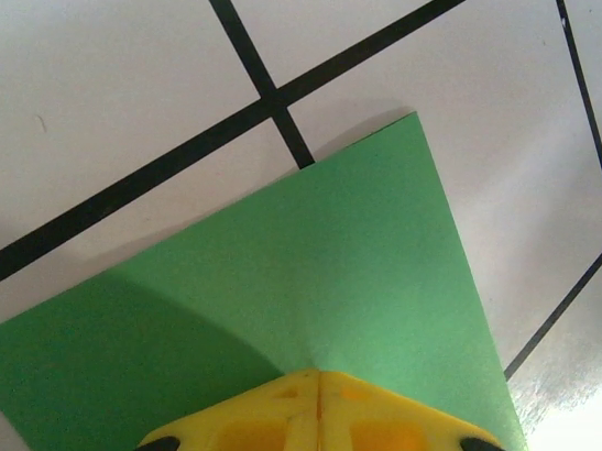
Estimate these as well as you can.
The distance from the camera to pixel (591, 129) is 14.0 cm.
Measured from the camera, pixel (234, 56) is 8.2 cm away.
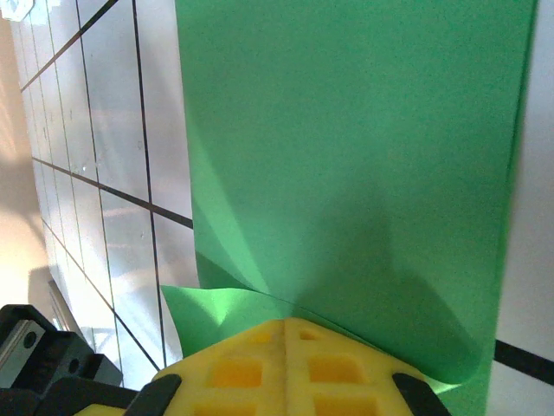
The distance from the camera to pixel (145, 233) is 18.2 cm.
Measured from the camera, pixel (113, 360) is 29.6 cm away.
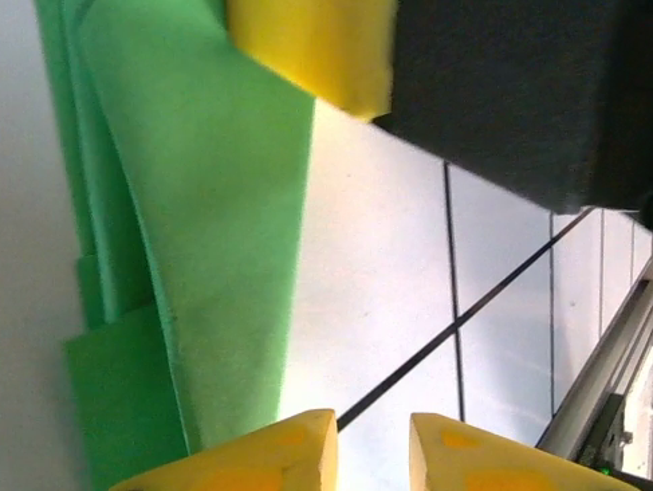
The distance from the camera to pixel (510, 94) is 7.5 cm.
Measured from the camera, pixel (650, 223) is 8.8 cm away.
